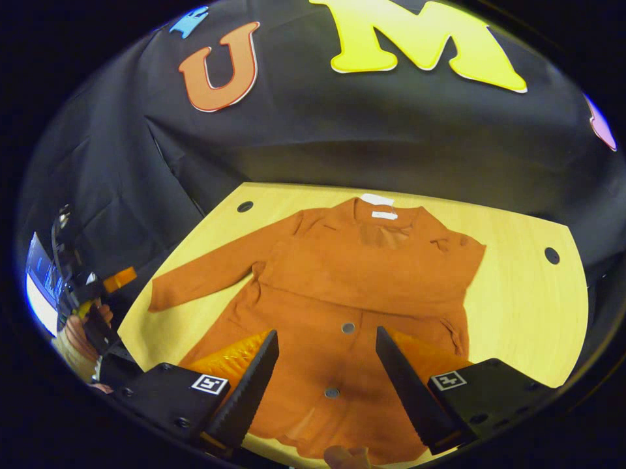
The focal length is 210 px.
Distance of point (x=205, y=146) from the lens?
58.5 cm

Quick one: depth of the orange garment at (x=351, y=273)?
34.6 cm

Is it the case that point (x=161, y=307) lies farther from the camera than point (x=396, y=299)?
Yes

